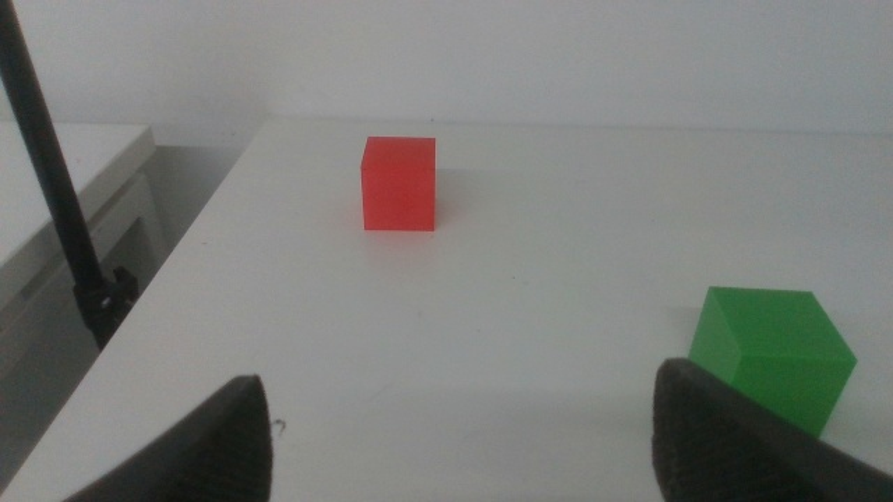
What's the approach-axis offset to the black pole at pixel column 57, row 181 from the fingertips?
Around 307 mm.
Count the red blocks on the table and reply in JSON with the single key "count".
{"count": 1}
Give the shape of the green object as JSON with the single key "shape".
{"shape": "cube"}
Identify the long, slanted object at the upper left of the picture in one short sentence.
It is a black pole.
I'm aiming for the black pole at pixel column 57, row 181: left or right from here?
Left.
